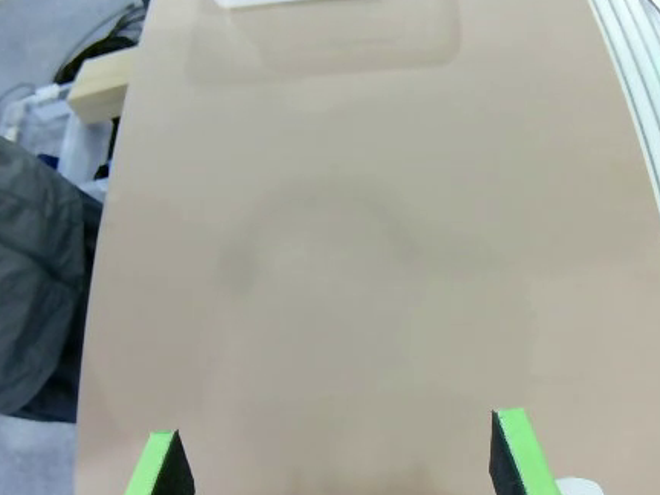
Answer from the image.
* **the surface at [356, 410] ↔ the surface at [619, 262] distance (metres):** 0.286
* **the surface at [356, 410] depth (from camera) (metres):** 0.472
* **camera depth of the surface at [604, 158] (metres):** 0.526
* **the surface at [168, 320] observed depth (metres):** 0.535
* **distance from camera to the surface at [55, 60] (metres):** 2.122
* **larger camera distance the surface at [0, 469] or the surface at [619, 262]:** surface at [0, 469]
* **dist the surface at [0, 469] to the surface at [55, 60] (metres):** 1.667
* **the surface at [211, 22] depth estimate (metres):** 0.692
